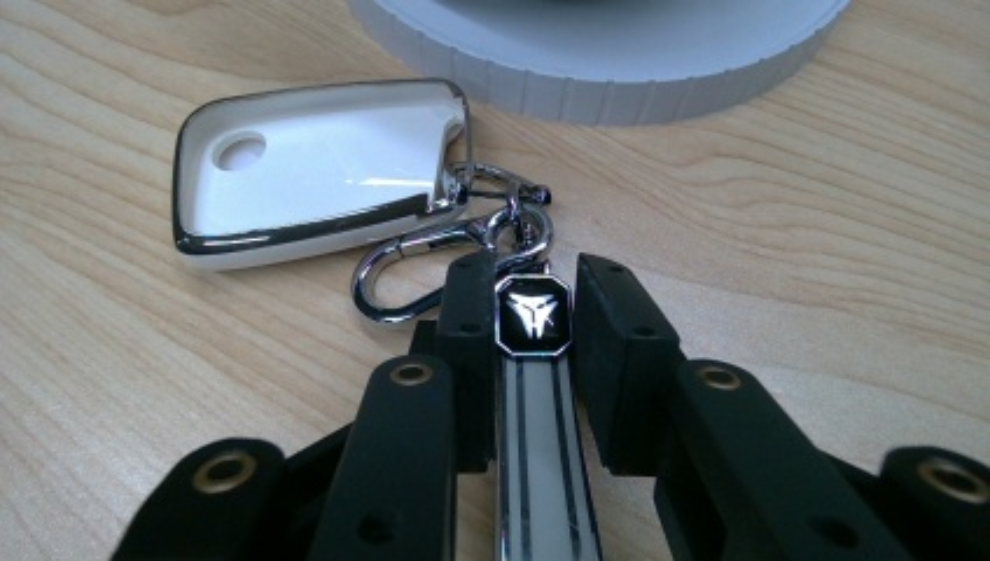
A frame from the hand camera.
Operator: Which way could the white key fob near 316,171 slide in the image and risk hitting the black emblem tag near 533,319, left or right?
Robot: Right.
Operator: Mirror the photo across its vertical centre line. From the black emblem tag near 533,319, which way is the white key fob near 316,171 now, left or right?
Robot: Right.
